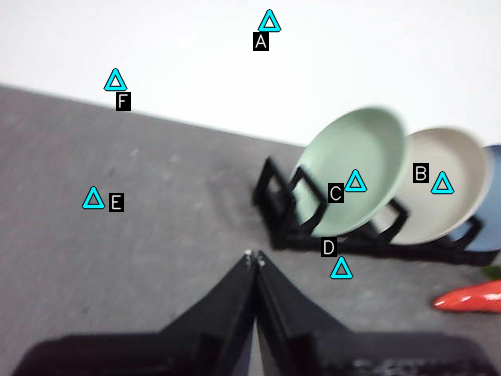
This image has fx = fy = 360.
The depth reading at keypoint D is 480 millimeters.
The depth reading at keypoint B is 544 millimeters.
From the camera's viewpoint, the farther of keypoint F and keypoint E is keypoint F.
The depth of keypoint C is 515 millimeters.
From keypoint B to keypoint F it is 603 millimeters.
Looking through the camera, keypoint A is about 719 millimeters away.
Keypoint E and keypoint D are 328 millimeters apart.
